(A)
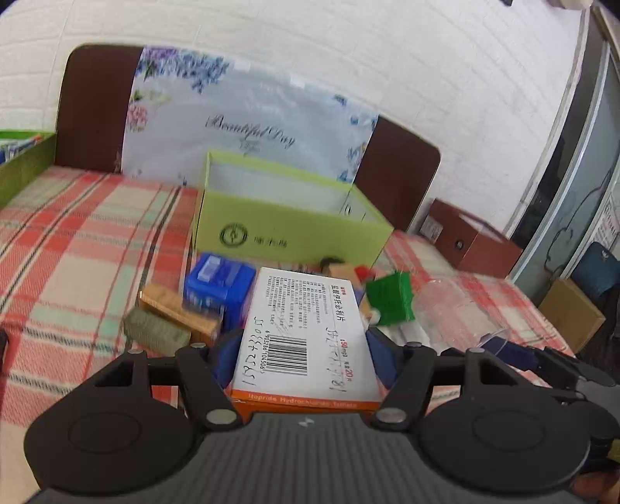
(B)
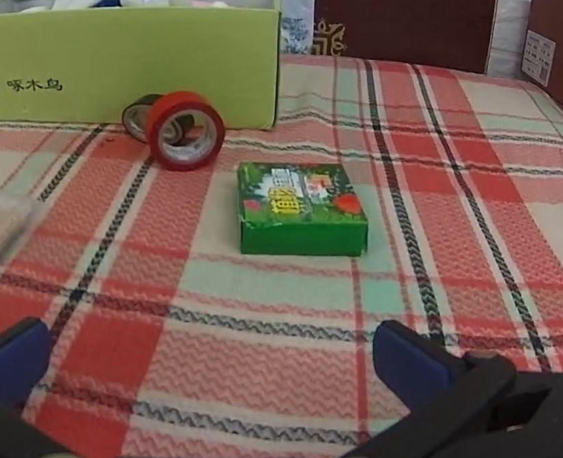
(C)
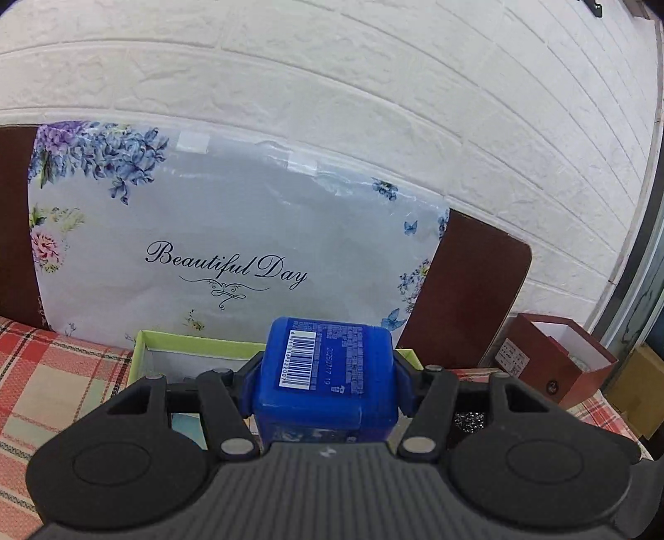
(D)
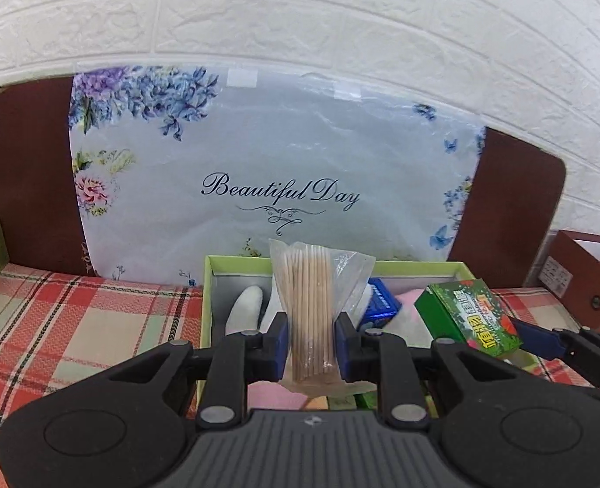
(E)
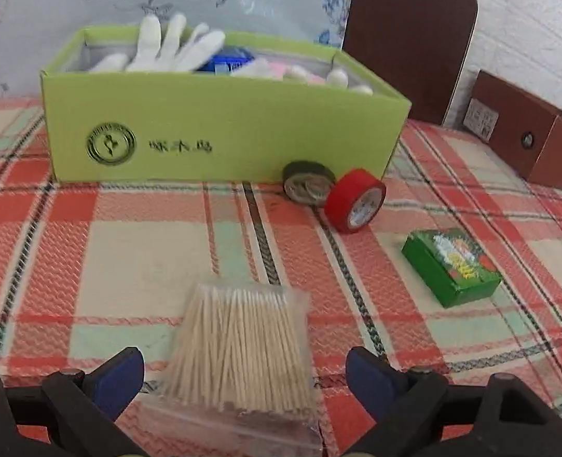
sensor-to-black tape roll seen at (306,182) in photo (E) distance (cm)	28.6
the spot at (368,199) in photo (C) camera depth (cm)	31.2
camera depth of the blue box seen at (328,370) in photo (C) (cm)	11.9
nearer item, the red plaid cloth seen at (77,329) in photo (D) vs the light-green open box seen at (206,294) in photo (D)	light-green open box
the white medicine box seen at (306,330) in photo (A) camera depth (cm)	13.4
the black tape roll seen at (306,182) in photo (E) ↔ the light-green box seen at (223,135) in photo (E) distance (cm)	7.0
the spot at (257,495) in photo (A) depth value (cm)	3.7
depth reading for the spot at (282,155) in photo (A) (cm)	53.2
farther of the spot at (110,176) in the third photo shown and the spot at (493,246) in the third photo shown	spot at (493,246) in the third photo shown
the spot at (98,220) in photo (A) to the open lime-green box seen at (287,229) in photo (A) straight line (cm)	26.8
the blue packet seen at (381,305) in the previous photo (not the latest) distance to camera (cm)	28.3
